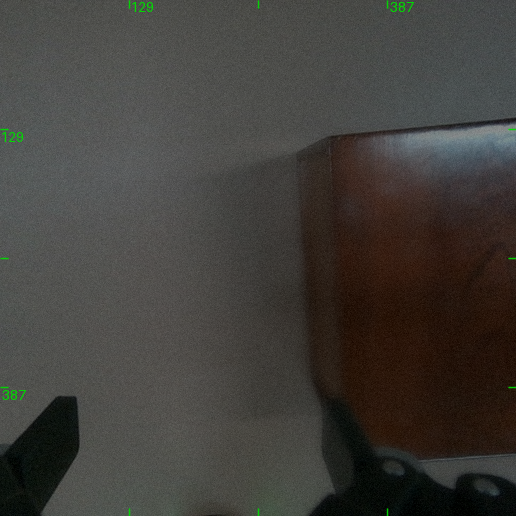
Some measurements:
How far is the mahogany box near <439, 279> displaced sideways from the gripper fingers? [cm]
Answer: right: 21.8cm
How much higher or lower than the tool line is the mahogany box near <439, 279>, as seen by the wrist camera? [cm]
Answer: up: 2.4cm
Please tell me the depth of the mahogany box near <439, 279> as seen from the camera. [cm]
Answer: roughly 40.4cm
